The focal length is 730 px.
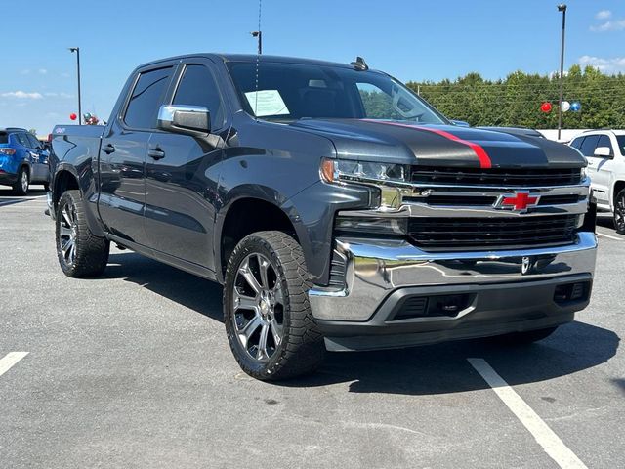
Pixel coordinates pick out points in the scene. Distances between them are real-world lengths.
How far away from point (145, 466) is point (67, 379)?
1355 mm

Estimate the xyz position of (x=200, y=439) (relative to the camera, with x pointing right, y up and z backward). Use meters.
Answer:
(-0.53, -0.96, -3.44)

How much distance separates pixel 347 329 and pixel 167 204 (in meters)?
2.03

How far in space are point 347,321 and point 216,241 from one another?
1.30 meters

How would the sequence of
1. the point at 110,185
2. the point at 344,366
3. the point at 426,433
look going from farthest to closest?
1. the point at 110,185
2. the point at 344,366
3. the point at 426,433

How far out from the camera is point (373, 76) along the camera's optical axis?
5.75 metres

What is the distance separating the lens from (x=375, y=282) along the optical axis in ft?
11.7

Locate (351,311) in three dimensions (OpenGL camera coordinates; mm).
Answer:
(191, -380, -3635)

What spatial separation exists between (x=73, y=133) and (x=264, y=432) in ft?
14.9

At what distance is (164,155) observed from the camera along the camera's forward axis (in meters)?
5.21

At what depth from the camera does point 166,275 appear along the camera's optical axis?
769cm

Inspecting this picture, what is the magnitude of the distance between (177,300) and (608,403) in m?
3.77

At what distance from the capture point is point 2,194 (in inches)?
782

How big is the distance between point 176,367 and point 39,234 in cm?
714

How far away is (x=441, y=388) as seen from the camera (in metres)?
4.21

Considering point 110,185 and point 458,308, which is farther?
point 110,185

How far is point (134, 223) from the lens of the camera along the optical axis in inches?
228

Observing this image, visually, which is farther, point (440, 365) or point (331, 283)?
point (440, 365)

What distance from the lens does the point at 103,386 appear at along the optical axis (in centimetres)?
418

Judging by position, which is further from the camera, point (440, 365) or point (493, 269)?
point (440, 365)

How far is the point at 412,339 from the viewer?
149 inches

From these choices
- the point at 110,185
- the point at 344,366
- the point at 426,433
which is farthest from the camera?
the point at 110,185

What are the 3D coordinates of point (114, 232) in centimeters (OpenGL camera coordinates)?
(-171, 2, -632)
